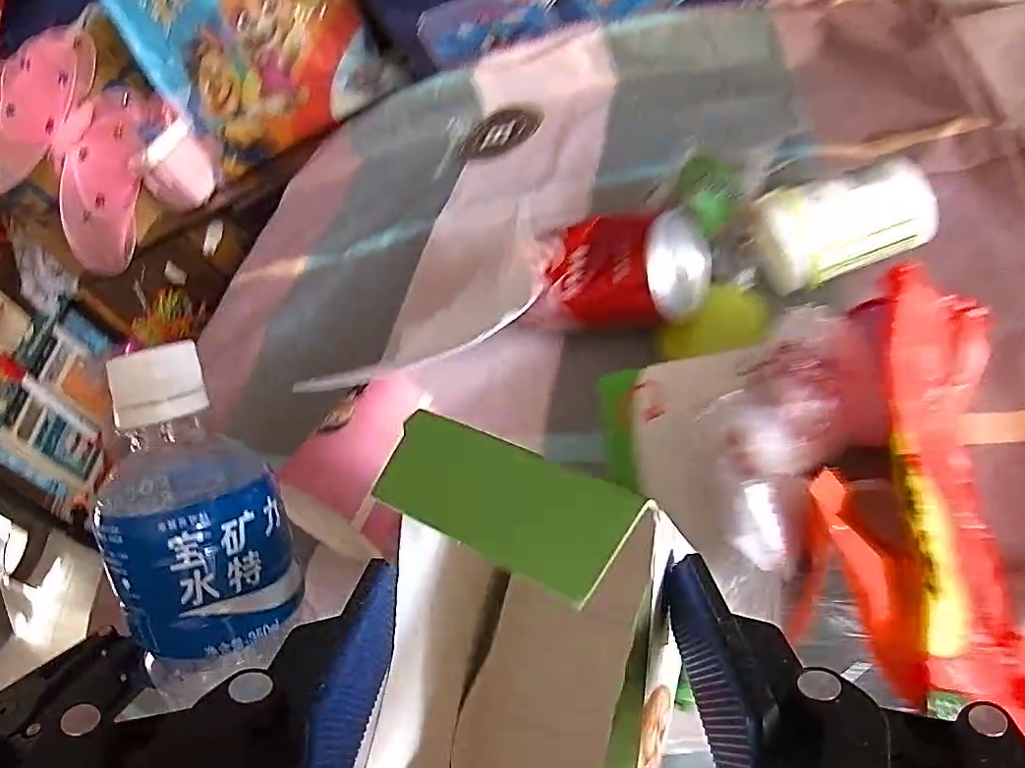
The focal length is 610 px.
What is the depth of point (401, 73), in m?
0.628
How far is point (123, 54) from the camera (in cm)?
74.2
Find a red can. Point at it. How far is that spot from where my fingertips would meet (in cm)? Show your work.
Where the fingertips would meet: at (541, 586), depth ≈ 12.9 cm
Red can: at (640, 267), depth ≈ 26.7 cm
Forward = object depth - fingertip depth = 26.7 - 12.9 = 13.8 cm
Right of the fingertips ≈ 4.6 cm
Down from the fingertips ≈ -10.6 cm
Total distance = √(forward² + right² + down²) = √(13.8² + 4.6² + (-10.6)²) = 18.0 cm
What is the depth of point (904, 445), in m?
0.166
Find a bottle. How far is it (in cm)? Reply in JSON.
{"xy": [192, 521], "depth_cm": 14.5}
